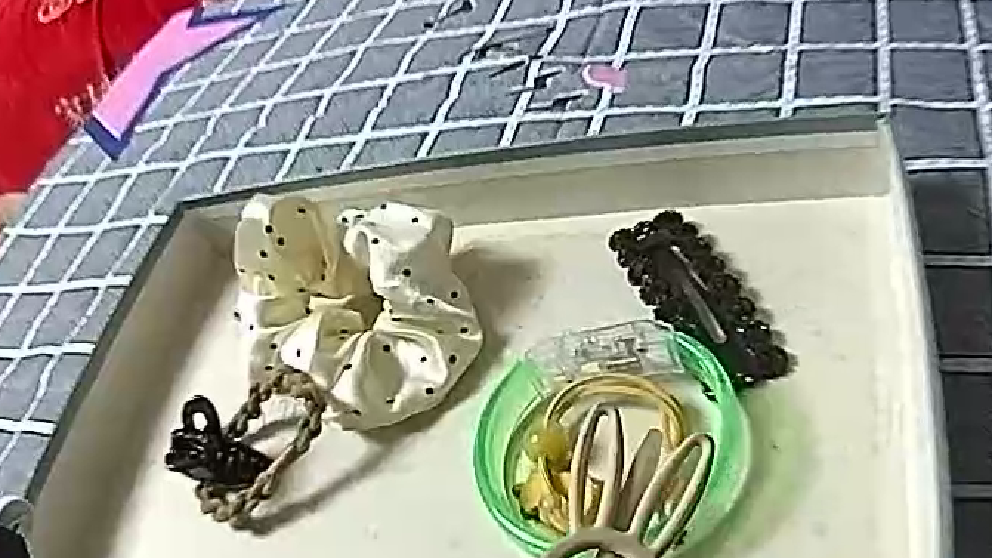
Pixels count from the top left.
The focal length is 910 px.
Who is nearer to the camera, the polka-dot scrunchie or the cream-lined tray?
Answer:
The cream-lined tray.
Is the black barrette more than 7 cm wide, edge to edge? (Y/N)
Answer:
N.
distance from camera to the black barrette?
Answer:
28.7 cm.
